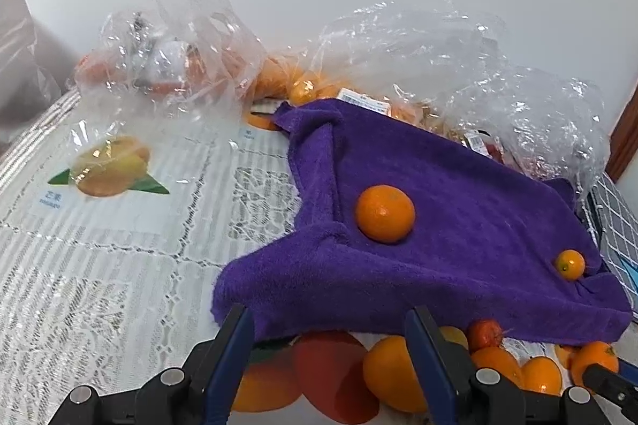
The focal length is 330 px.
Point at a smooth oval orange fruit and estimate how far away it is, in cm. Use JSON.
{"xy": [384, 208], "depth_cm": 20.7}
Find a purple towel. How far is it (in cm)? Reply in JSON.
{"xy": [485, 242], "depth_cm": 26.8}
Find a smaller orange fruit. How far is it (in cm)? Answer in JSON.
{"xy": [571, 262], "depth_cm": 25.6}
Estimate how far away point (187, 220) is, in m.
0.183
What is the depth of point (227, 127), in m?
0.273
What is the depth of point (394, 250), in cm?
21.8
